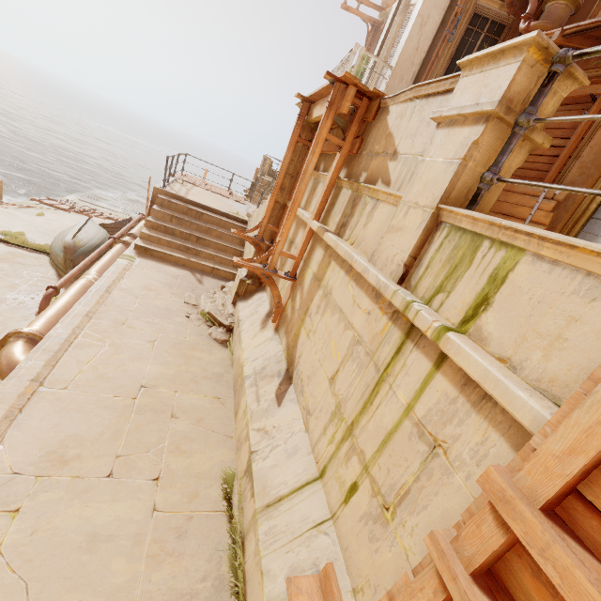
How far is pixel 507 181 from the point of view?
1892 millimetres

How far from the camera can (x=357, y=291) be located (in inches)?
118

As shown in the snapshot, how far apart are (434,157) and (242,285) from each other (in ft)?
16.1

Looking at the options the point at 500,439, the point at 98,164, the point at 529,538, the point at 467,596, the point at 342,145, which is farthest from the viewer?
the point at 98,164

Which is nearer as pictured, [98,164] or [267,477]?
[267,477]

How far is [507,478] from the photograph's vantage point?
1145mm

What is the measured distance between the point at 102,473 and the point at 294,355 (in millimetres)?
2381

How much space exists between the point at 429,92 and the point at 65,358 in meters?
5.34

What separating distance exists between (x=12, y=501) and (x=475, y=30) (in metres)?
13.4

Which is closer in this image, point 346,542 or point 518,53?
point 518,53

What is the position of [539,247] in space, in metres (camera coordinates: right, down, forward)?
(1.20, -0.27, 1.50)

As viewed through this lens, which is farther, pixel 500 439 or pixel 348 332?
pixel 348 332

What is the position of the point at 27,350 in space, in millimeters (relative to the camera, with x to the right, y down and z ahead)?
(-4365, 804, 4809)

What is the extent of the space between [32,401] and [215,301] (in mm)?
3821

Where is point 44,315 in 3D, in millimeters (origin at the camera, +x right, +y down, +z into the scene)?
(-4773, 289, 5605)

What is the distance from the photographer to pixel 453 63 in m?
8.86

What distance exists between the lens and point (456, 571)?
120cm

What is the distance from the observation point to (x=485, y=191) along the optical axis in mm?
2039

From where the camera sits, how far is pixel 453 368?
70.6 inches

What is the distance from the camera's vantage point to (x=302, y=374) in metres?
3.63

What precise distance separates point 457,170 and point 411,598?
8.11 feet

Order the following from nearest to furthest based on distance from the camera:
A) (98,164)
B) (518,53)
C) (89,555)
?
1. (518,53)
2. (89,555)
3. (98,164)

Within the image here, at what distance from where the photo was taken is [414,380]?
6.67 ft
